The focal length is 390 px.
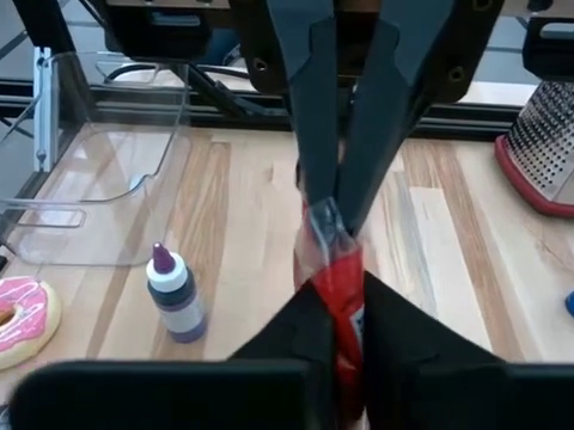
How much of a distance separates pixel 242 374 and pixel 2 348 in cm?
37.2

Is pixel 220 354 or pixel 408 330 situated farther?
pixel 220 354

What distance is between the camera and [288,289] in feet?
1.27

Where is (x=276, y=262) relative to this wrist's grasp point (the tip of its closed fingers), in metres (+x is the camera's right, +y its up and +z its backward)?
(-0.026, -0.031, -0.303)

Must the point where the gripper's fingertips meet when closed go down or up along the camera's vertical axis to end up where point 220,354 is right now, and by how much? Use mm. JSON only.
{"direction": "down", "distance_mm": 104}

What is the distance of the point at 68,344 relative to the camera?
34.7cm

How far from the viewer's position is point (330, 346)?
6.3 centimetres

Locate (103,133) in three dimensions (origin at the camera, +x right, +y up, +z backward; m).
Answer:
(-0.257, 0.115, -0.554)

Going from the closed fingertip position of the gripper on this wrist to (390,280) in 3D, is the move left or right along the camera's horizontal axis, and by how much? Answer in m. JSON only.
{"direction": "right", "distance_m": 0.092}

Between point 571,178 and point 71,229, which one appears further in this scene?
point 571,178

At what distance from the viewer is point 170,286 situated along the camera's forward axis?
28.8 centimetres

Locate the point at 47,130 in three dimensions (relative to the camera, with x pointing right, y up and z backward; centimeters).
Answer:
(-30.1, 10.6, -49.8)

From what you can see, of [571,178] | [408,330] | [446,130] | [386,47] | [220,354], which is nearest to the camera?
[408,330]

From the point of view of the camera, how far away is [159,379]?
0.116 feet

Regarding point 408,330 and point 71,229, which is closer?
point 408,330

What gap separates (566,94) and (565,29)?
1.196ft

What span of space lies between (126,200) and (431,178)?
373 mm

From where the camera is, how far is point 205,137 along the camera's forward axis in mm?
553

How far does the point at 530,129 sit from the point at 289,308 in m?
0.51

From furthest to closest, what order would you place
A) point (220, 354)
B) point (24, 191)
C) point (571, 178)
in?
point (24, 191) > point (571, 178) > point (220, 354)

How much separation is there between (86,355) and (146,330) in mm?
51

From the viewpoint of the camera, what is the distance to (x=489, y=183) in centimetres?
50.2

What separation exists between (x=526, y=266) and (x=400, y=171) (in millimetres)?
191

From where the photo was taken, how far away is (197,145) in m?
0.54

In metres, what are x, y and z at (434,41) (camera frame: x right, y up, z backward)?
(0.035, 0.041, -0.089)

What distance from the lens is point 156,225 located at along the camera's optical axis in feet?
1.29

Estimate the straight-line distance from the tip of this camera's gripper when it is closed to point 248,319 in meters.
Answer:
0.27
